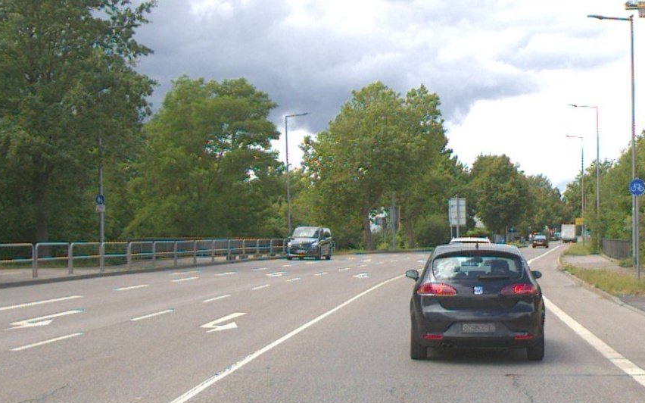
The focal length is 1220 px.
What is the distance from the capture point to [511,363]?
597 inches

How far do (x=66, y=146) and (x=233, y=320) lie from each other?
1102 inches

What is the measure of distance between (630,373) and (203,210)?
64731mm

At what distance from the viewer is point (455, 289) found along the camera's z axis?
14.6m

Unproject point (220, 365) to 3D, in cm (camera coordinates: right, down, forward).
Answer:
(-123, 190, 1508)

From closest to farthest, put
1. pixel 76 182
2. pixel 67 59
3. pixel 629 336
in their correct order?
pixel 629 336 < pixel 76 182 < pixel 67 59

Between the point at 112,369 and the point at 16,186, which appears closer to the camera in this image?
the point at 112,369

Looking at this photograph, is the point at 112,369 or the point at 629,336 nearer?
the point at 112,369

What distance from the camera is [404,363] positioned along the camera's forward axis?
49.0 feet

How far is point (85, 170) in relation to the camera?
49662mm

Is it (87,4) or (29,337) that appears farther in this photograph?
(87,4)

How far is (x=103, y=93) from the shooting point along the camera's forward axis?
172 ft

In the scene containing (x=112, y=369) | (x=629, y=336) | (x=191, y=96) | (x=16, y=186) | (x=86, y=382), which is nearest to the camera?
(x=86, y=382)

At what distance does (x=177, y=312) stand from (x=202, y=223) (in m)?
53.1

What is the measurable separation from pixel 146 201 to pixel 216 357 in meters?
64.7

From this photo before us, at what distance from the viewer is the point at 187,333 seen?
20157mm

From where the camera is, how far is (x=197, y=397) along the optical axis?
12004mm

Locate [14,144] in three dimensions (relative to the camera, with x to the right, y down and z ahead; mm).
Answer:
(-11622, -2051, 48065)

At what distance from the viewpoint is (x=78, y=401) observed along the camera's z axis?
1181cm

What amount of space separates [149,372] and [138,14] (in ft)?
149

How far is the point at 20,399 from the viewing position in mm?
11968

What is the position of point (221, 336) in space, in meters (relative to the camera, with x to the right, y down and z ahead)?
(-1.57, 2.02, 19.43)

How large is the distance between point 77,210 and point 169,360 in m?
40.7
